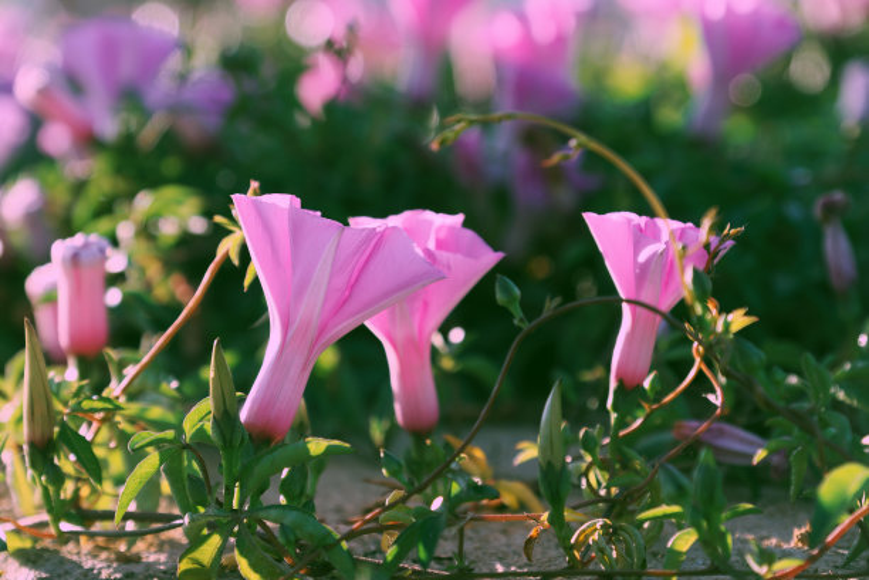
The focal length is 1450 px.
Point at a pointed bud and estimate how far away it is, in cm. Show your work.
Position in the image: (36, 393)
Edges: (29, 320), (41, 447)
Size in the image = √((41 − 29)² + (447 − 320)²) = 128 px
True size ≈ 3.0 cm
Depth = focal length × true size / size in the image = 1450 × 3.0 / 128 = 34.0 cm
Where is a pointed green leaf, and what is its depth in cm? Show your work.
Position in the image: (284, 461)
Edges: (239, 479), (341, 441)
Size in the image = √((341 − 239)² + (479 − 441)²) = 109 px
True size ≈ 2.5 cm
Depth = focal length × true size / size in the image = 1450 × 2.5 / 109 = 33.3 cm
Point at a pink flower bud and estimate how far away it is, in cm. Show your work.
Position in the image: (81, 293)
Edges: (78, 233), (85, 356)
Size in the image = √((85 − 78)² + (356 − 233)²) = 123 px
True size ≈ 3.4 cm
Depth = focal length × true size / size in the image = 1450 × 3.4 / 123 = 40.1 cm
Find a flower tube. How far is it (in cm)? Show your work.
Position in the image: (315, 293)
Edges: (253, 435), (344, 228)
Size in the image = √((344 − 253)² + (435 − 228)²) = 226 px
True size ≈ 5.2 cm
Depth = focal length × true size / size in the image = 1450 × 5.2 / 226 = 33.4 cm
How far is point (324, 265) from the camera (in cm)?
32.5
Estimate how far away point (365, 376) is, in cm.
52.4
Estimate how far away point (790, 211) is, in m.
0.534
